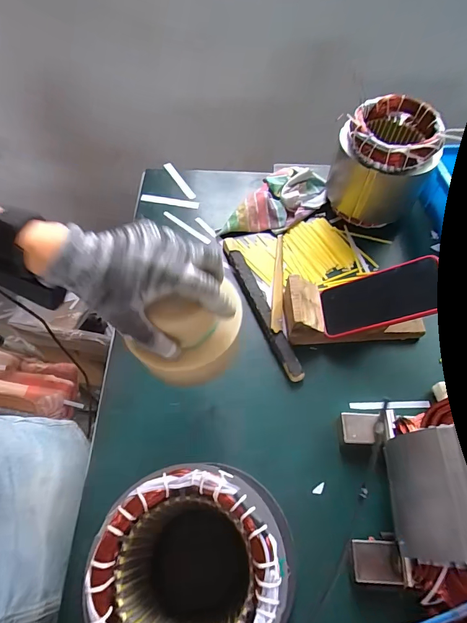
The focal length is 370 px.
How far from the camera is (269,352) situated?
554 millimetres

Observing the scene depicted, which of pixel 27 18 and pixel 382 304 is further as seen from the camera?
pixel 27 18

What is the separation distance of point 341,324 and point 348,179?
0.286 m

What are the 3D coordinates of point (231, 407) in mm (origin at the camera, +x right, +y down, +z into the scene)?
(-2, 129, 501)

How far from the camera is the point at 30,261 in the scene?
0.287m

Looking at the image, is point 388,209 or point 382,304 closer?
point 382,304

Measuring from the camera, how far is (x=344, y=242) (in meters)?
0.663

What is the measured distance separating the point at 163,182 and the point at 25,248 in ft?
1.627

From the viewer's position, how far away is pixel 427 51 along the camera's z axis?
1402 millimetres

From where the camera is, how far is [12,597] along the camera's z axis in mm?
357

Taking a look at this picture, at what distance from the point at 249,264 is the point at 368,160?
0.795 ft

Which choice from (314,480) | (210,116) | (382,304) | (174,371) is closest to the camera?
(174,371)

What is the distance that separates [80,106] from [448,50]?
1375 millimetres

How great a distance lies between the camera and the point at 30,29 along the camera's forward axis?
103.2cm

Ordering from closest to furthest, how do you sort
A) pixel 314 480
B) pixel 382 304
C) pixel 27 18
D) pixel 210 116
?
1. pixel 314 480
2. pixel 382 304
3. pixel 27 18
4. pixel 210 116

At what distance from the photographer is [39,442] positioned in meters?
0.479

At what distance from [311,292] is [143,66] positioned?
103.5 cm

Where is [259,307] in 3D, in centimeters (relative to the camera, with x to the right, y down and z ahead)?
(3.9, -0.6, 57.3)

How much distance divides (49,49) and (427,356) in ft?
4.231

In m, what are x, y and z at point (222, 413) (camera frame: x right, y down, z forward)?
(-0.015, 0.136, 0.497)

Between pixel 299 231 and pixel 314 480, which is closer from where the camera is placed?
pixel 314 480

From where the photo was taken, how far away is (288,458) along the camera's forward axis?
47.2 centimetres

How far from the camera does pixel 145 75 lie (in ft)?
3.907
